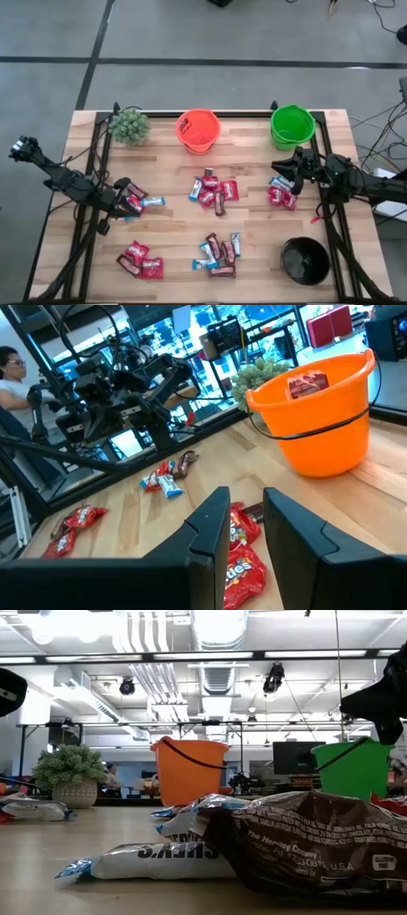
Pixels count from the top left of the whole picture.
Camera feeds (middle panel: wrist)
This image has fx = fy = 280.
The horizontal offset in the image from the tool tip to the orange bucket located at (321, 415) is 9.7 cm right.
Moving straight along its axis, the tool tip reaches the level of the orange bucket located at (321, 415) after 21.7 cm.
